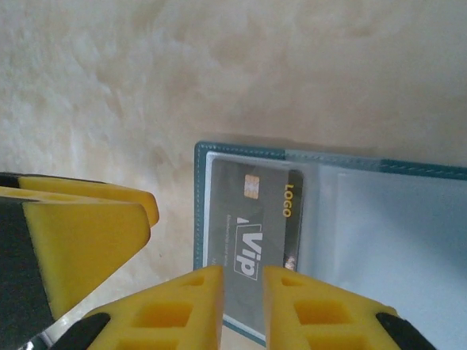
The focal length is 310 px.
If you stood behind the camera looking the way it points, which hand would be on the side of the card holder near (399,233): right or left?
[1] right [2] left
1

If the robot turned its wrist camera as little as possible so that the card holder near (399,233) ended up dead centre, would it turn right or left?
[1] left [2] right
2

